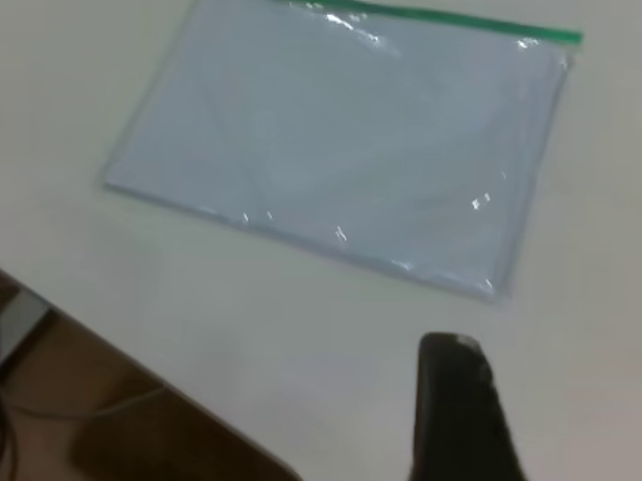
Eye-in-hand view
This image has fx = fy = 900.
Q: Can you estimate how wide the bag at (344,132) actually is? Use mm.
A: 306
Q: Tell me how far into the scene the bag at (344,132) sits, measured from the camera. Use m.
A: 0.691
